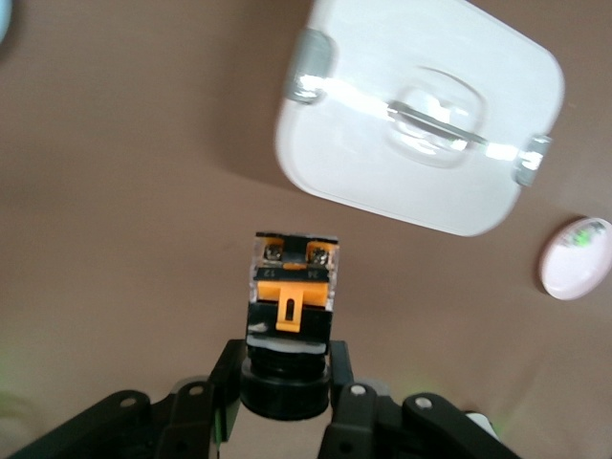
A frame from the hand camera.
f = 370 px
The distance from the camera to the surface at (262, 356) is 127 millimeters.
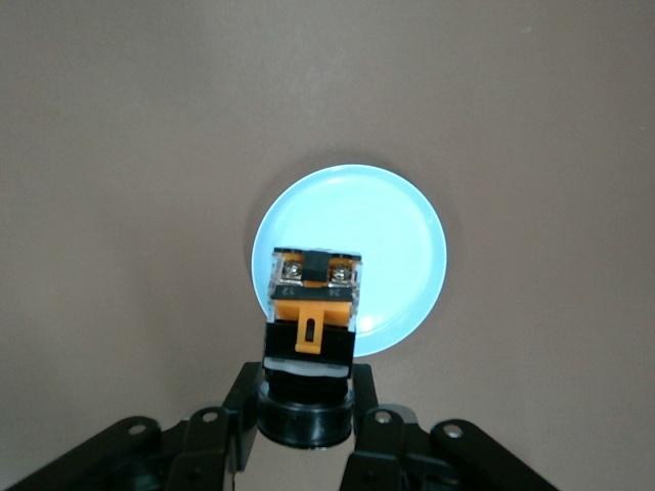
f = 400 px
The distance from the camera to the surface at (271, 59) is 340 millimeters.
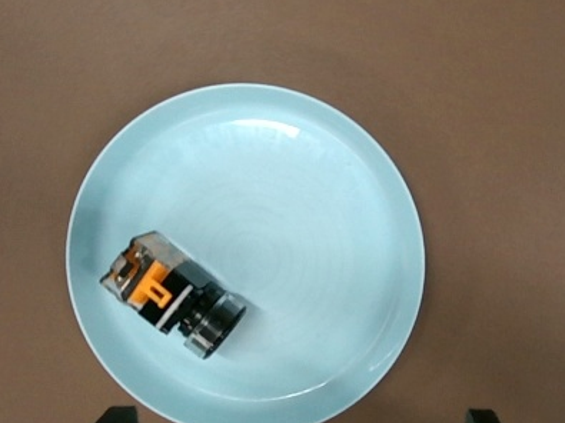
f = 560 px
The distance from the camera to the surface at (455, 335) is 298 millimeters.
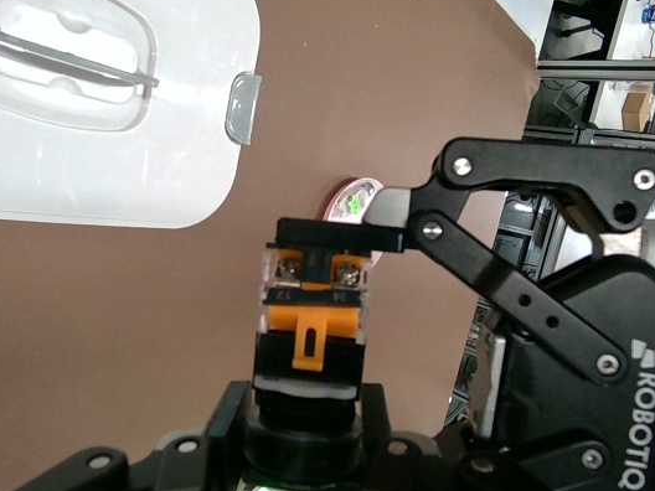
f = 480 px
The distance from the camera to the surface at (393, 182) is 908 millimeters.
